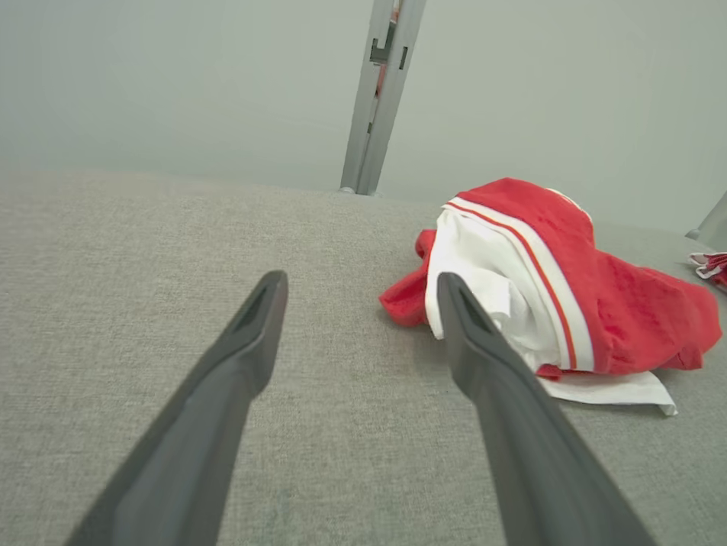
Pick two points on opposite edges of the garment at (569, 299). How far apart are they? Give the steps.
Physical size ≈ 20.7 cm
Edge pixels: (422, 232), (703, 361)
Size in the image = √((703 - 422)² + (361 - 232)²) = 309 px
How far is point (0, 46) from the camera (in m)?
0.500
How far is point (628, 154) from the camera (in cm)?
79.9
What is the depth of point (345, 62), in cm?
59.7
